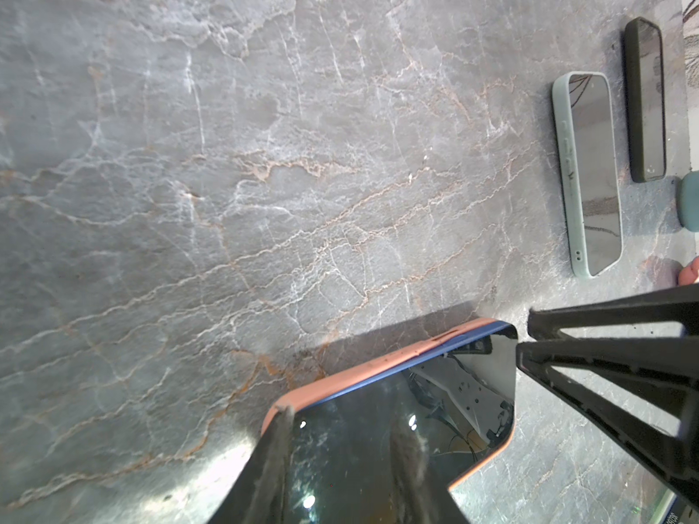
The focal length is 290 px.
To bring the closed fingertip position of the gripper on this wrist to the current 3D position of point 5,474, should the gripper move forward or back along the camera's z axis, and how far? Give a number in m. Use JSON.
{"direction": "back", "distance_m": 0.017}

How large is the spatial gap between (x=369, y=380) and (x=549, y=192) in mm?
201

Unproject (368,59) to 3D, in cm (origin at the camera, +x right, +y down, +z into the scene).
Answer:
(0.9, -9.1, 13.9)

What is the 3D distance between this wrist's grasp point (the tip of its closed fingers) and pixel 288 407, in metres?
0.019

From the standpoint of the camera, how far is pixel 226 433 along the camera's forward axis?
107 mm

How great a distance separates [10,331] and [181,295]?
0.137ft

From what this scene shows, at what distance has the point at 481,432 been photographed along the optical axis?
16.1 centimetres

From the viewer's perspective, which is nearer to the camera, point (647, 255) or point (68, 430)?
point (68, 430)

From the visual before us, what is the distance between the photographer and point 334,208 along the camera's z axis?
13.0 centimetres

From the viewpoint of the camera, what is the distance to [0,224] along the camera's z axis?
77mm

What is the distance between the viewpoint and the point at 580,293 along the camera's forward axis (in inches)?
9.91

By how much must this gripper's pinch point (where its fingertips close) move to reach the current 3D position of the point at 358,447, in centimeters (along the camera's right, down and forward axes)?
(0.7, 2.0, 2.4)

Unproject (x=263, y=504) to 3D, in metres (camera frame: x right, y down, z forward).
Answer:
(-0.019, 0.049, 0.063)

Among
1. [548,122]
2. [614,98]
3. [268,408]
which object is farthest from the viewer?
[614,98]

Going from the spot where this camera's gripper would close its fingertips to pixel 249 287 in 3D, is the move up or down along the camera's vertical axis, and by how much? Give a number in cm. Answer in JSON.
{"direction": "up", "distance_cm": 4.1}

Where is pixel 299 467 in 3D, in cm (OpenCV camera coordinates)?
(-1.8, 6.9, 10.5)

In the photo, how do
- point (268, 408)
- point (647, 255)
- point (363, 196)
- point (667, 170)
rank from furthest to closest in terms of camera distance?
point (667, 170)
point (647, 255)
point (363, 196)
point (268, 408)

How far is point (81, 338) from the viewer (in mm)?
86

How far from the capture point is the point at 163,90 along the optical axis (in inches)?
3.78

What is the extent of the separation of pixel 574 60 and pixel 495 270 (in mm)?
196

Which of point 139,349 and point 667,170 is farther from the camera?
point 667,170

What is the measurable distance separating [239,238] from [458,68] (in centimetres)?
15.7

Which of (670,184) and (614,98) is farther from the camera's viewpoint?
(670,184)

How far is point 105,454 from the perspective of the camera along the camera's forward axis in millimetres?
89

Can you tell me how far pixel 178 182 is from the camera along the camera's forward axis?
9.8cm

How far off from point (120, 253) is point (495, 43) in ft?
0.767

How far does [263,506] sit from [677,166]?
0.583 metres
